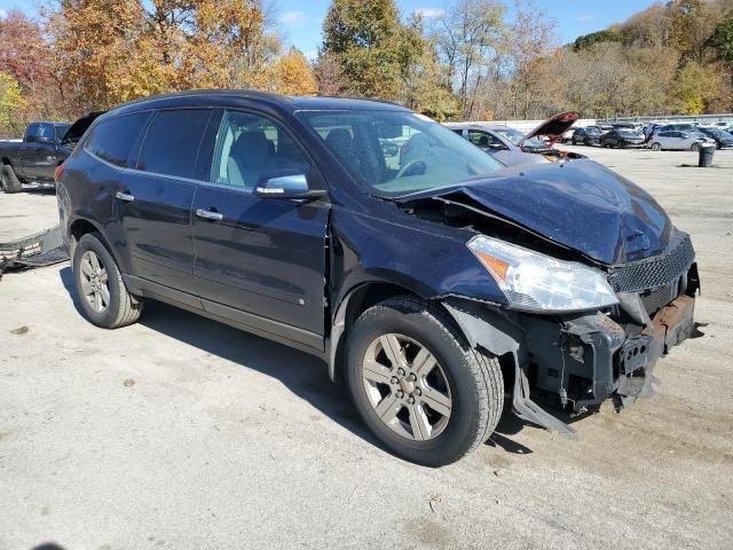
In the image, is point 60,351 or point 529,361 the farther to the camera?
point 60,351

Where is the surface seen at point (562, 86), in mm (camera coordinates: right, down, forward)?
(18452, -17699, 57188)

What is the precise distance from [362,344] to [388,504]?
802 millimetres

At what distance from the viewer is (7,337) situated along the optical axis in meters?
5.15

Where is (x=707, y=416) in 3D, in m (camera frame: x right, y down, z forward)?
(2.01, 0.83, 3.59)

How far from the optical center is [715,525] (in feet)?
8.69

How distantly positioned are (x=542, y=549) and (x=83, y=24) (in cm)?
2108

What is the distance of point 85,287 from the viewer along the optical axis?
535cm

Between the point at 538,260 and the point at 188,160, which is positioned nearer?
the point at 538,260

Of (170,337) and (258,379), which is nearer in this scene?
(258,379)

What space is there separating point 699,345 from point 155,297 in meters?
4.20

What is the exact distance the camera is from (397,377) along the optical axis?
3.11 metres

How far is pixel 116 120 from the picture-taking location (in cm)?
506

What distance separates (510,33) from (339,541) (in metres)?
53.5

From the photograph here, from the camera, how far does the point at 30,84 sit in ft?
123

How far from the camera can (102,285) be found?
16.9 ft

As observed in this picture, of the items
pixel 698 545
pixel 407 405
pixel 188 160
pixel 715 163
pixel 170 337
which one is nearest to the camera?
pixel 698 545

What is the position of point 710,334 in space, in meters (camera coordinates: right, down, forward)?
(2.77, 0.47, 4.89)

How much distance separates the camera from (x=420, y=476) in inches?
121

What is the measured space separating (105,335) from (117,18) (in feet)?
57.1

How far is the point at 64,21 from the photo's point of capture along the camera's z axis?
20.1 metres

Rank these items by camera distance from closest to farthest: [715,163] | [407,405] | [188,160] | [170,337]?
[407,405], [188,160], [170,337], [715,163]

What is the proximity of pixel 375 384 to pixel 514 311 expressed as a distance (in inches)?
34.4
